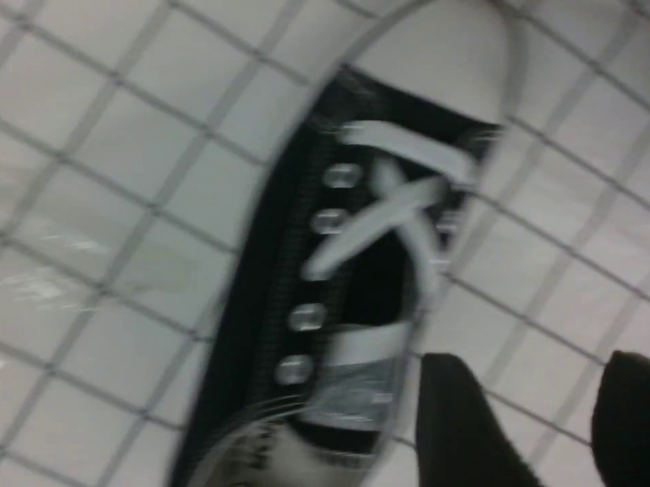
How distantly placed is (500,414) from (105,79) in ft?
0.80

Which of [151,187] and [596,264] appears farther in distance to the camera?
[596,264]

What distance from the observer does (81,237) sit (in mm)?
266

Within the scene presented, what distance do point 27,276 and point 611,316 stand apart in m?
0.28

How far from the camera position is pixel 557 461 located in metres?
0.32

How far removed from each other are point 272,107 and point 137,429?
15.9cm

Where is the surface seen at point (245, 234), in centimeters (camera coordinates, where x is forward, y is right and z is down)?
(27.2, -3.6, -0.4)

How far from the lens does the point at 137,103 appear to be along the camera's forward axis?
26.7cm

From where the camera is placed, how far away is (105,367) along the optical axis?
0.27 meters

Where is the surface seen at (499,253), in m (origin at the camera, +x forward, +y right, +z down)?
(0.299, 0.084, 0.005)

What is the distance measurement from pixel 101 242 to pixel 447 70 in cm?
17.5

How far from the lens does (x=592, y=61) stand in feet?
0.98

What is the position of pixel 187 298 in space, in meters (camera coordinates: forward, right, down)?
(0.275, -0.063, 0.025)

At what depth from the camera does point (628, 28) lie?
0.30m

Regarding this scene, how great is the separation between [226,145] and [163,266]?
6.2cm

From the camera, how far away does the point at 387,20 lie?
0.922 feet

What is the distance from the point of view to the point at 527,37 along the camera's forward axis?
0.956 feet

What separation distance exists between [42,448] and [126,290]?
8.0cm

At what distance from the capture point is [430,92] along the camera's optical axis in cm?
28.6

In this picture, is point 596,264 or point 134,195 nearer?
point 134,195
